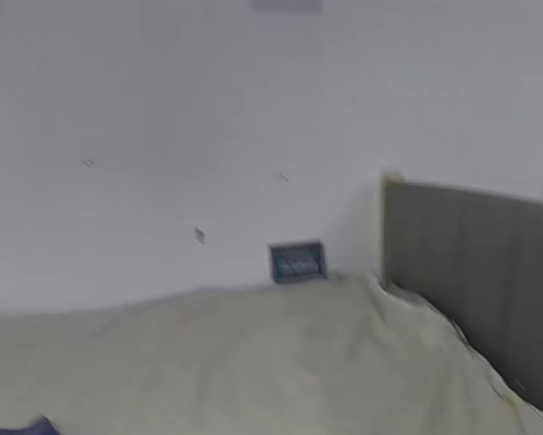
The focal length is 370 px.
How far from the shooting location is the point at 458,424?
1.329ft

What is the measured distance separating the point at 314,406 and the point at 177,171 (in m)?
0.860

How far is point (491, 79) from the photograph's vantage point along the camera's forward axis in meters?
1.214

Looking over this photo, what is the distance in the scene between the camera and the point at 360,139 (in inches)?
47.20

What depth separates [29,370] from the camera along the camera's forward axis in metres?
0.681

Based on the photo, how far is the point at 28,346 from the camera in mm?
817

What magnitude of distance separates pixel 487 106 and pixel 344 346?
3.680 ft

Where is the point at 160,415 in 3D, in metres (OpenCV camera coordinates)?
(-0.189, 0.312, 0.519)

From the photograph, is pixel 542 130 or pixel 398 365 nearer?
pixel 398 365

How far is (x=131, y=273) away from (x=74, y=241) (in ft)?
0.750

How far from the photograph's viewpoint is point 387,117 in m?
1.197

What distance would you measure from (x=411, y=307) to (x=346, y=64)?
819 mm

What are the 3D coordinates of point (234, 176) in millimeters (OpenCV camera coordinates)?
(-118, -132, 1173)

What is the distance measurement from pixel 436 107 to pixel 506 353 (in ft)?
3.166

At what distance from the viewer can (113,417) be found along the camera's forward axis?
1.696 feet

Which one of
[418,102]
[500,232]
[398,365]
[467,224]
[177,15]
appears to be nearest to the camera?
[500,232]

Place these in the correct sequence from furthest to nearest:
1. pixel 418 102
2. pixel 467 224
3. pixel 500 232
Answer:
pixel 418 102
pixel 467 224
pixel 500 232

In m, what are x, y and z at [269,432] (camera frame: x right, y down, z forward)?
(-0.007, 0.303, 0.459)

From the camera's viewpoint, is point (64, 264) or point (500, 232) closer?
point (500, 232)

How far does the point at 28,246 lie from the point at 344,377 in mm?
1136

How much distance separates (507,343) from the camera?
50.1cm

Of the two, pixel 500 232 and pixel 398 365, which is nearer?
pixel 500 232

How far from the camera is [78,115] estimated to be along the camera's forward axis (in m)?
1.091
